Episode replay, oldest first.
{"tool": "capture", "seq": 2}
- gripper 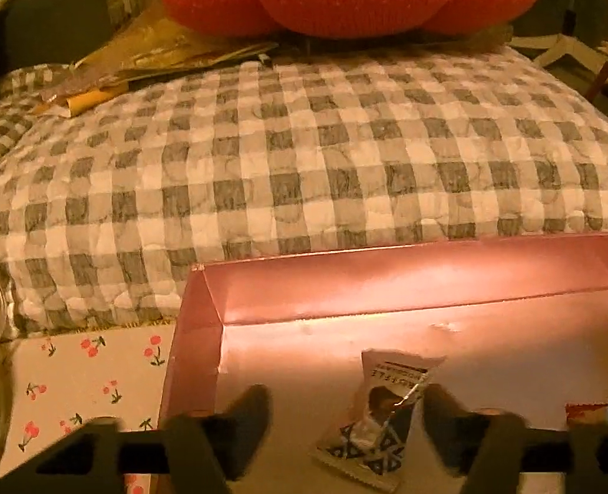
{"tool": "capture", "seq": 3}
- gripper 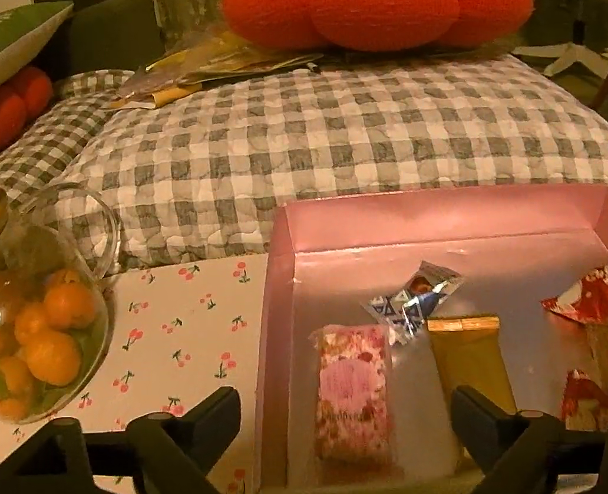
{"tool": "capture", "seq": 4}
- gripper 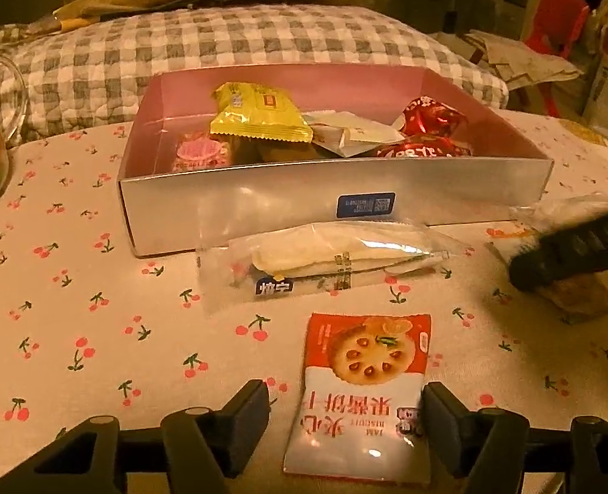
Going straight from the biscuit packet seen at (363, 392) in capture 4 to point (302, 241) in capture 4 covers 8.2 cm.
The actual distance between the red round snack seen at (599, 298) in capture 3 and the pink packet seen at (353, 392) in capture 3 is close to 15.3 cm.
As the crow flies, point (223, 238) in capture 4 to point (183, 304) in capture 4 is 4.4 cm.
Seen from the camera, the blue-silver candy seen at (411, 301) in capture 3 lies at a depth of 24.9 cm.
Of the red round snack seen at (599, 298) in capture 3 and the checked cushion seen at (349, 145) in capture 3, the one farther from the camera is the checked cushion.
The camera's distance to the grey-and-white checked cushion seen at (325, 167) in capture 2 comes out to 23.8 cm.
